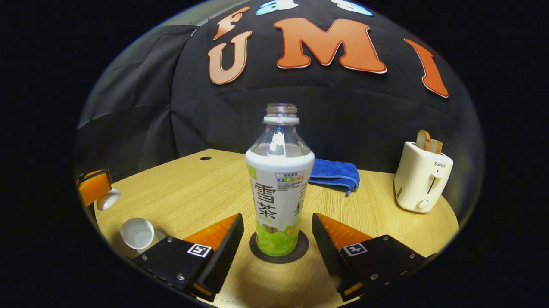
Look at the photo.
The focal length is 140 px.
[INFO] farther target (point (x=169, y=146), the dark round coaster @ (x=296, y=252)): point (x=169, y=146)
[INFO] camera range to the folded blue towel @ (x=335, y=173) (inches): 13.0
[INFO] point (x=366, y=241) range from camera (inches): 2.5
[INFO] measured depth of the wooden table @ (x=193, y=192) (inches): 11.7
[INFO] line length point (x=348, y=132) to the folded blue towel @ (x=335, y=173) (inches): 5.9
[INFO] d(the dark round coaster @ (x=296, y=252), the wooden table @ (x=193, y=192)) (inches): 11.3
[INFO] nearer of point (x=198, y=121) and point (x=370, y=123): point (x=370, y=123)
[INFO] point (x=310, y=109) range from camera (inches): 15.5
